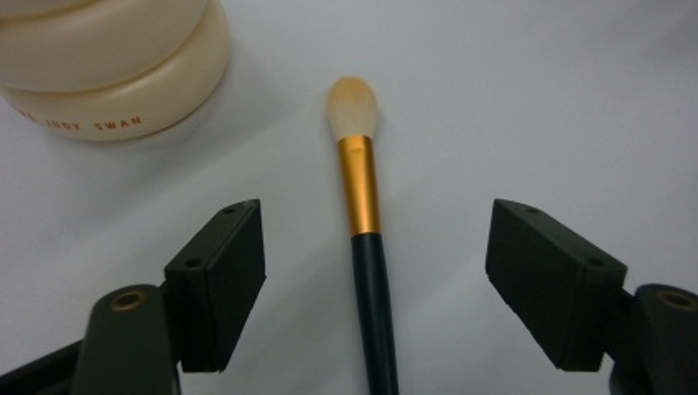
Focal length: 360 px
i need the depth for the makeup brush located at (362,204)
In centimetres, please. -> 14.7 cm
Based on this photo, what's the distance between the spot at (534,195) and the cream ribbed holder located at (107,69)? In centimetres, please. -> 17.9 cm
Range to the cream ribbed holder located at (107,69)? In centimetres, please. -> 12.6 cm
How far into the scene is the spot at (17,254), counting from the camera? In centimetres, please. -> 14.7 cm
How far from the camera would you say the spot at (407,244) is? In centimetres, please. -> 15.2 cm
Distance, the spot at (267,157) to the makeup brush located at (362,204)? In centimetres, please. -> 5.3 cm
